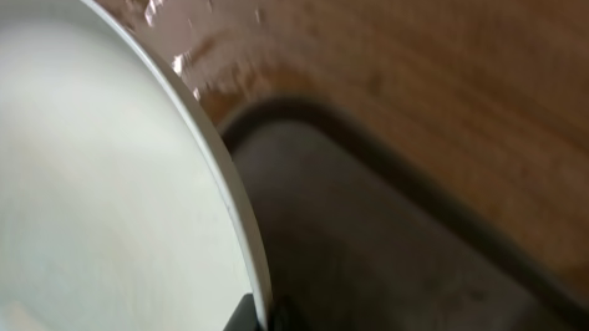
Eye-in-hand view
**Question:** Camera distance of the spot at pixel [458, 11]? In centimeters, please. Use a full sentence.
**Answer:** In camera coordinates, the spot at pixel [458, 11] has a depth of 26.8 centimeters.

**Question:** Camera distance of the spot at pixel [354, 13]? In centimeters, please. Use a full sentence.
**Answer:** In camera coordinates, the spot at pixel [354, 13] has a depth of 27.0 centimeters.

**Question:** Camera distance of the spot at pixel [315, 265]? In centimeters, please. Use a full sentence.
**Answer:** In camera coordinates, the spot at pixel [315, 265] has a depth of 23.8 centimeters.

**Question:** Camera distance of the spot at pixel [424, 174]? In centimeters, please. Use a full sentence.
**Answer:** In camera coordinates, the spot at pixel [424, 174] has a depth of 24.6 centimeters.

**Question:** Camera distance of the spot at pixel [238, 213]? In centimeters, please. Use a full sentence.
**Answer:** In camera coordinates, the spot at pixel [238, 213] has a depth of 9.9 centimeters.

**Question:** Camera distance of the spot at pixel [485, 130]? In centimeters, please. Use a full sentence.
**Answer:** In camera coordinates, the spot at pixel [485, 130] has a depth of 25.3 centimeters.

